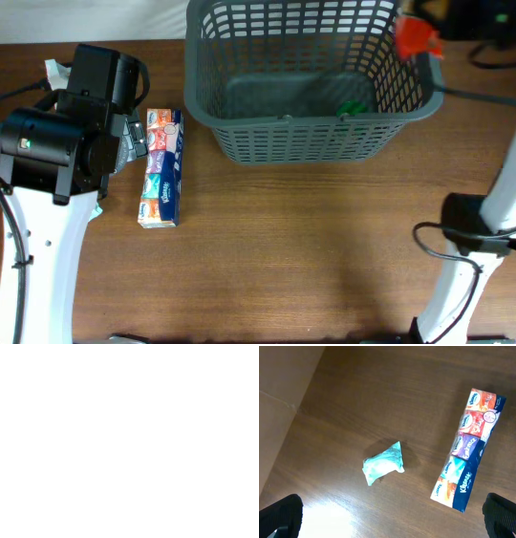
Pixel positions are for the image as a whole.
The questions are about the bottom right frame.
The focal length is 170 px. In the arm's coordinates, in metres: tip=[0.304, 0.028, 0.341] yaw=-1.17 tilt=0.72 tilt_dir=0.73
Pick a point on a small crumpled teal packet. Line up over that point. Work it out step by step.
Small crumpled teal packet: at (383, 463)
Spot straight below the gripper: (436, 486)
Error right in the picture ~ -0.130 m
Error up in the picture ~ 0.052 m
Picture right, in the arm's axes = (cos(yaw), sin(yaw)) = (cos(-1.17), sin(-1.17)) = (0.390, -0.921)
Picture up, in the arm's axes = (-sin(yaw), cos(yaw)) = (0.921, 0.390)
Move = error right * picture right + error up * picture up = -0.130 * (0.390, -0.921) + 0.052 * (0.921, 0.390) = (-0.003, 0.140) m
New position = tip + move = (0.304, 0.028) + (-0.003, 0.140) = (0.301, 0.168) m
Distance to move = sqrt((-0.003)**2 + 0.140**2) = 0.140 m
Lined up to begin with (within 0.02 m)? 0.140 >= 0.02, so no
